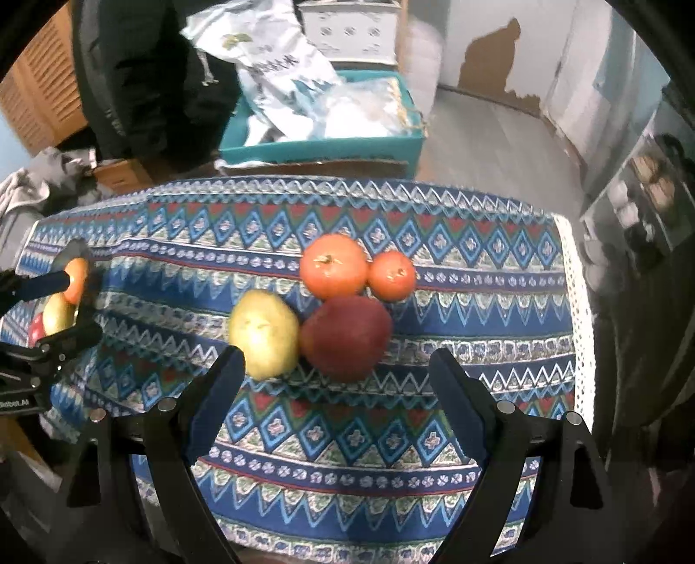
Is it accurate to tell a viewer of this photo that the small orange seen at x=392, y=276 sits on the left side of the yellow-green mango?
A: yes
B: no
B
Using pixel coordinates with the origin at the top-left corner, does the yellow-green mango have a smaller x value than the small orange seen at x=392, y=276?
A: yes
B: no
A
